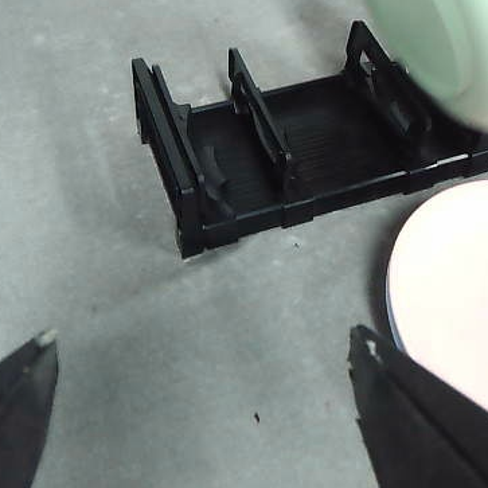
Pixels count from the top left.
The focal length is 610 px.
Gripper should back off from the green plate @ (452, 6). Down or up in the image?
down
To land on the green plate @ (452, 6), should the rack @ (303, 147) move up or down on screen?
up
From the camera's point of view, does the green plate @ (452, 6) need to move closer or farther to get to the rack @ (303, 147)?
farther
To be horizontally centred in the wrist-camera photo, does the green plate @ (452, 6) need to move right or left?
left
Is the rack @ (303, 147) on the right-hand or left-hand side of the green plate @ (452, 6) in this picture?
left
